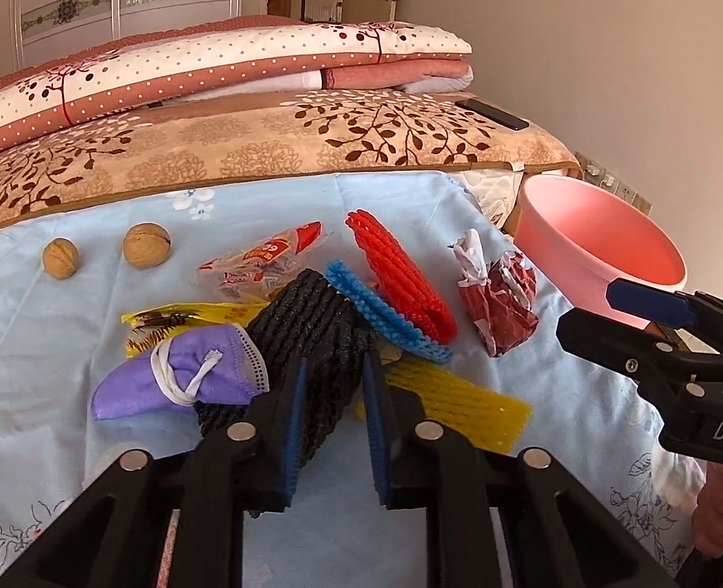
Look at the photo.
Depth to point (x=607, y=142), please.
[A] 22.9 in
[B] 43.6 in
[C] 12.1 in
[B]
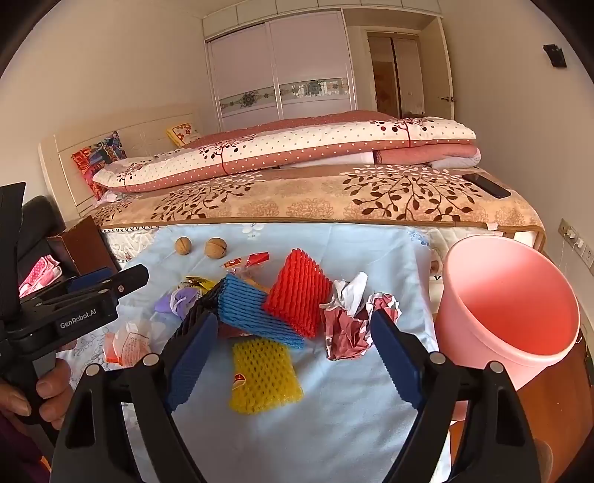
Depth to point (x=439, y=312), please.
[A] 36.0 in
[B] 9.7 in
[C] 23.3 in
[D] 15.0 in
[B]
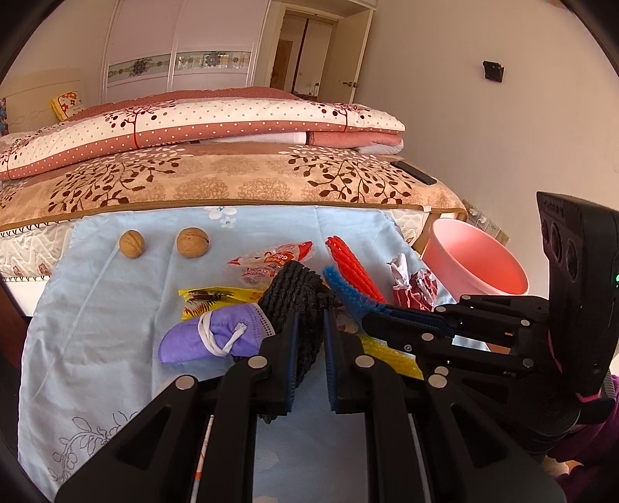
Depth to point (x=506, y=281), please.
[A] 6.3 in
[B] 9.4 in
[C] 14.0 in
[C]
